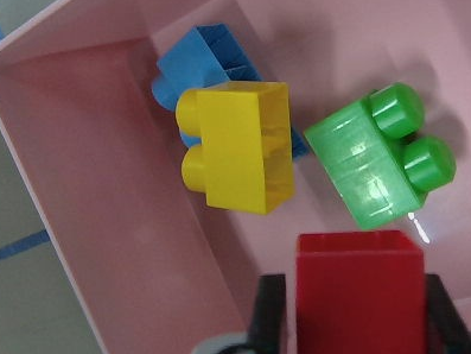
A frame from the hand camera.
Panning which way, left or right, would be sensible if you want the red block near (361, 291) centred in the shot? right
In a depth map where nearer surfaces are rendered brighter, which of the red block near (361, 291) or the yellow block near (240, 166) would appear darker? the yellow block
After applying np.flipud to the image, which would appear higher, the red block near (361, 291) or the yellow block near (240, 166)? the red block
Which way, left or right, would the red block near (361, 291) travel in the picture if someone kicked it straight at the blue block near (208, 57)? left
With y pointing up, when moving the mouse from the blue block near (208, 57) to the red block near (361, 291), is the vertical offset negative or positive? negative
Filling the blank in 'the green block near (384, 170) is to the ___ of the yellow block near (240, 166)', which word makes it true, left or right? right
